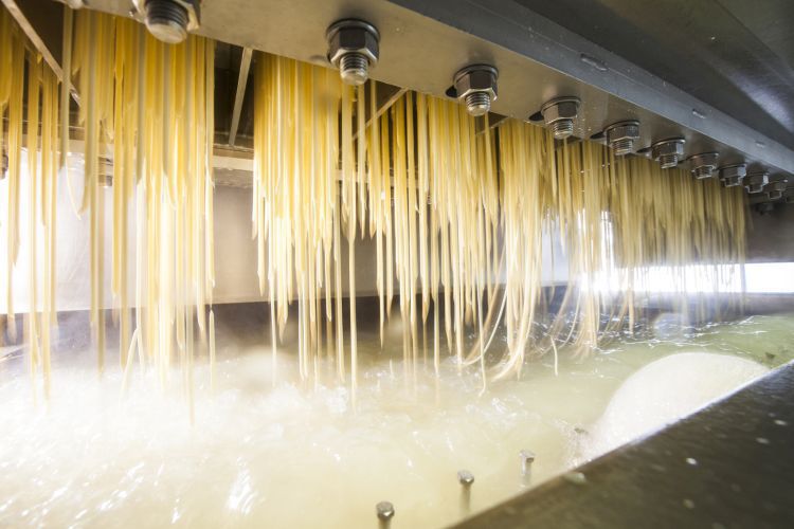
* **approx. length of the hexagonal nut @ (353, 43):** 27 millimetres.
